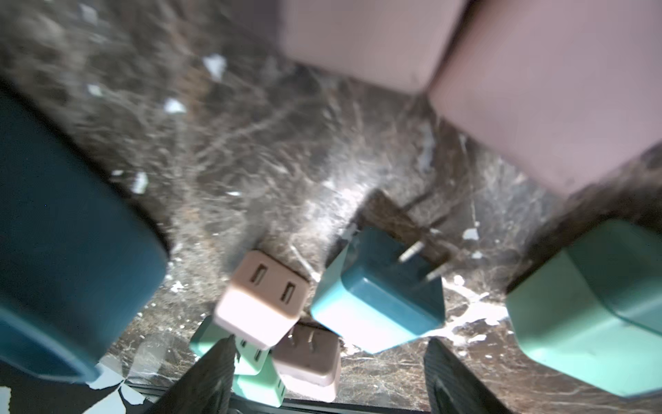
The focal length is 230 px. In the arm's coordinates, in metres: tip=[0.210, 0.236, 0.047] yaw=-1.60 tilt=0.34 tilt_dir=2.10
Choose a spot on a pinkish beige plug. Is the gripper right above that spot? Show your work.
Pinkish beige plug: at (258, 309)
Spot straight below the gripper: (334, 323)
Error right in the picture: about -0.040 m
Error up in the picture: about -0.009 m, ignoring height (the point only appears above the landing spot because of the viewpoint)
Picture right, in the arm's axes = (cos(yaw), sin(yaw)) = (cos(-1.60), sin(-1.60)) = (-0.029, -1.000)
Picture up, in the arm's axes = (-sin(yaw), cos(yaw)) = (1.000, -0.029)
Move = error right * picture right + error up * picture up = -0.040 * (-0.029, -1.000) + (-0.009) * (1.000, -0.029) = (-0.008, 0.040) m
New position = tip + move = (0.210, 0.236) + (-0.008, 0.040) = (0.202, 0.276) m
Length of the move = sqrt((-0.008)^2 + 0.040^2) = 0.041 m
Lined up (within 0.02 m)? 0.041 >= 0.02, so no
